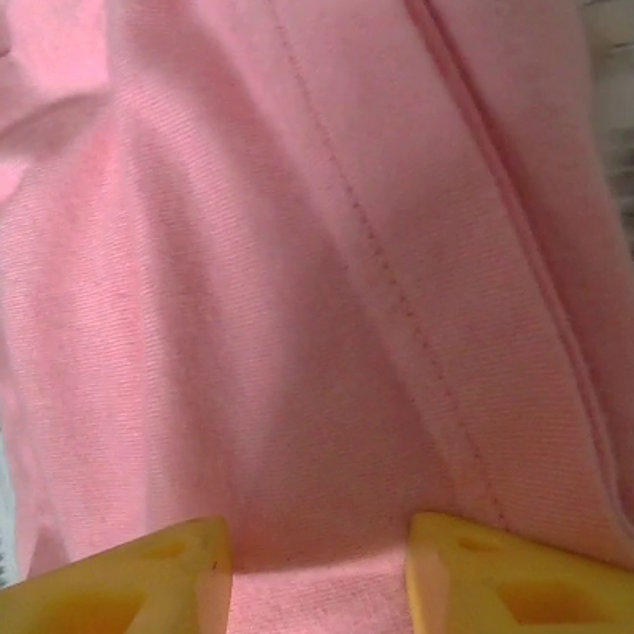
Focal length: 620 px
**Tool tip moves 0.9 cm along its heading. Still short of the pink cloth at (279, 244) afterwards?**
Yep

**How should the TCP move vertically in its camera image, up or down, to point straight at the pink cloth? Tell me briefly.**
In the picture, up.

